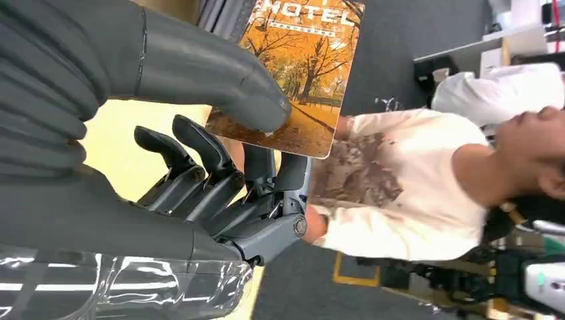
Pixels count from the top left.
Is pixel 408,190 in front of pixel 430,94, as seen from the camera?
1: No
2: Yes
2
